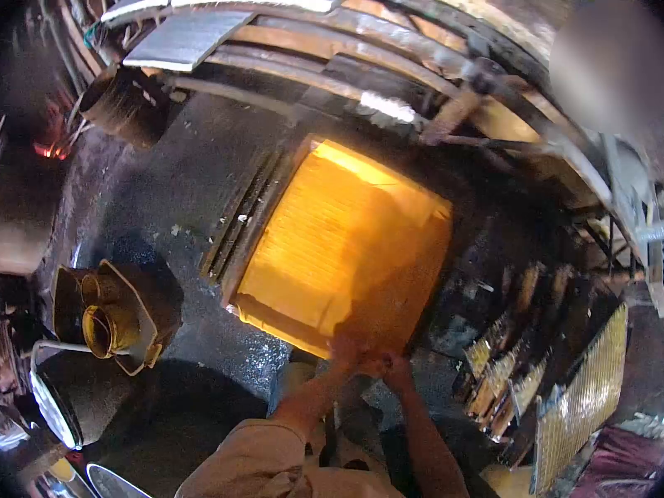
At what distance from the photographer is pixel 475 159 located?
45.05 inches

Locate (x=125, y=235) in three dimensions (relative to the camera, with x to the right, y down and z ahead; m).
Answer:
(-1.281, -0.090, 1.205)

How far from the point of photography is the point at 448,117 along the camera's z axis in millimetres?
616

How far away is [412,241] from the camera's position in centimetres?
72.0

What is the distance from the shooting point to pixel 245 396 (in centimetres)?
120.3

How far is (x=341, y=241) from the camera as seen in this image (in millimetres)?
723

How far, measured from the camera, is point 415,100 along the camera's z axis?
41.18 inches

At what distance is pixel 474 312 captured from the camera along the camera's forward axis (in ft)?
4.05

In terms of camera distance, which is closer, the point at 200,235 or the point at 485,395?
the point at 485,395

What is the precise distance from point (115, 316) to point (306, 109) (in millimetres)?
1256

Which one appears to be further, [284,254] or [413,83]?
[413,83]

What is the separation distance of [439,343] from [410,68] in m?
1.34

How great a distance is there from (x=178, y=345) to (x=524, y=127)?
7.346 ft

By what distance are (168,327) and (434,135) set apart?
1547 millimetres

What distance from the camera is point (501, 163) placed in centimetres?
106.9

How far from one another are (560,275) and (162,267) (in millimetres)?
1745

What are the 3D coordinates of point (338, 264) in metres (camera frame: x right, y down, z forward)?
(0.018, 0.043, 0.718)

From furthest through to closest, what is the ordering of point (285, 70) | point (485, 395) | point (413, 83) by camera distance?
point (413, 83)
point (285, 70)
point (485, 395)

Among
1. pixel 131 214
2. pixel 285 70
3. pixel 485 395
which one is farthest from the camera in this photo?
pixel 131 214

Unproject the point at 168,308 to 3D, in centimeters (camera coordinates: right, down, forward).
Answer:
(-90.8, 32.4, 118.5)

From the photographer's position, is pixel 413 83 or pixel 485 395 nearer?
pixel 485 395

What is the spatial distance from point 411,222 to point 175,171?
4.306 feet

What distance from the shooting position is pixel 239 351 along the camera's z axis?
3.892 ft
